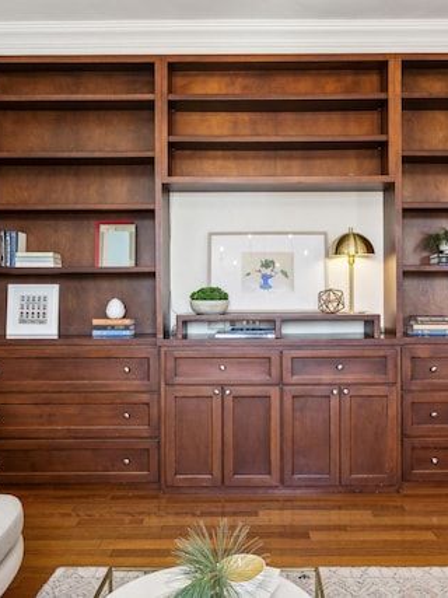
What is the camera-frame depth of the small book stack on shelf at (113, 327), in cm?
360.4
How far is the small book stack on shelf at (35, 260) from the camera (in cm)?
360.7
